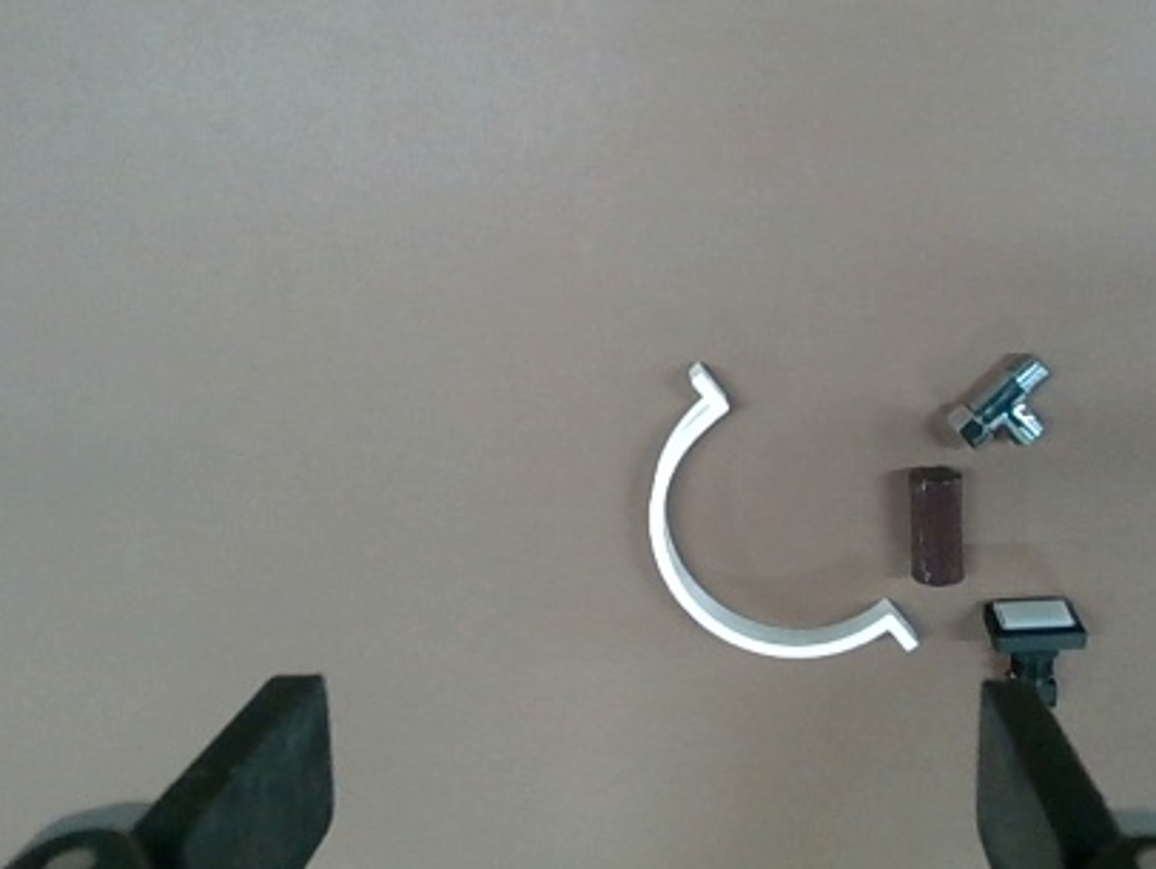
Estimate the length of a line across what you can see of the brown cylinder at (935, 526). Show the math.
Real span ≈ 6.5 cm
Opposite edges: (933, 467), (938, 584)
Span in the image = sqrt((938 - 933)^2 + (584 - 467)^2) = 117 px
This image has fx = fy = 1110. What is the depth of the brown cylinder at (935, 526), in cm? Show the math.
Distance from the camera = focal length * real span / span in the image = 1110 * 6.5 / 117 = 61.7 cm
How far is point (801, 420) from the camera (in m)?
0.62
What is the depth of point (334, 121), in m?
0.60
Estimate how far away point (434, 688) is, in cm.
64.5
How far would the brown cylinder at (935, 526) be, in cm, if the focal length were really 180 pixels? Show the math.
Distance from the camera = focal length * real span / span in the image = 180 * 6.5 / 117 = 10.0 cm
